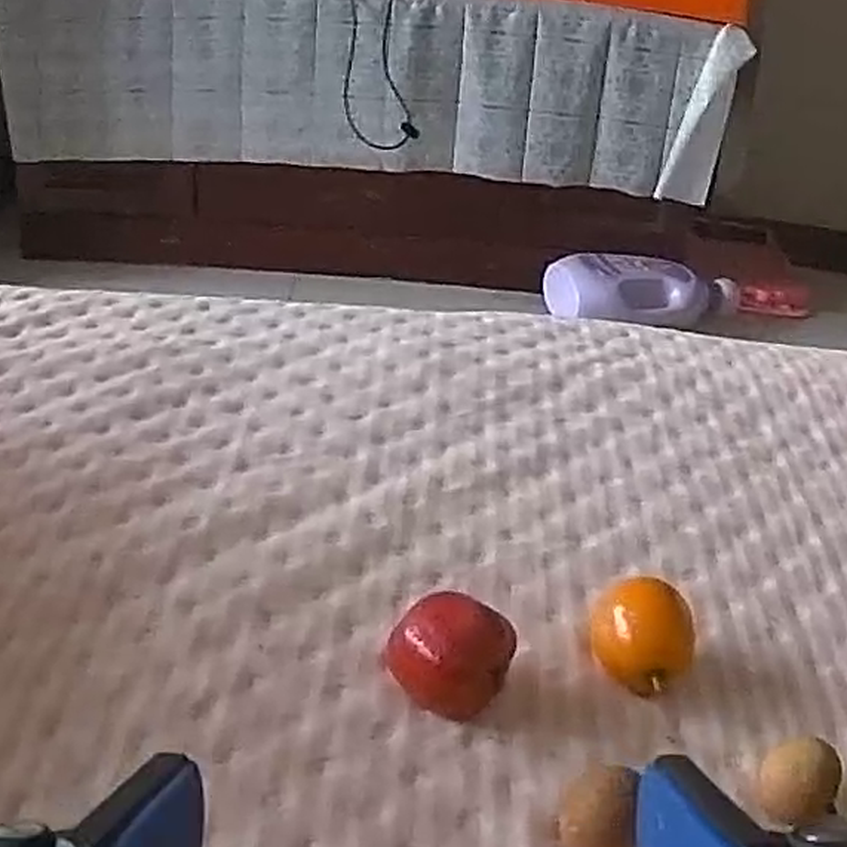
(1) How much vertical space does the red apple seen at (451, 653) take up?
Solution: 0.027 meters
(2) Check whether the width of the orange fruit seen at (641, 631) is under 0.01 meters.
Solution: no
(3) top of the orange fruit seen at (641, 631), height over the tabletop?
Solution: 0.027 meters
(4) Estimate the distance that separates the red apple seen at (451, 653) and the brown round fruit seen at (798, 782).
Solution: 0.101 meters
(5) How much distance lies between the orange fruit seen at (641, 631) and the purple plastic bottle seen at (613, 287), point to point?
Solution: 1.454 meters
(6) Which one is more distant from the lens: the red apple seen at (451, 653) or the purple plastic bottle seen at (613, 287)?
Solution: the purple plastic bottle
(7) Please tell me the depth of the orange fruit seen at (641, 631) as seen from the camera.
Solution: 0.319 meters
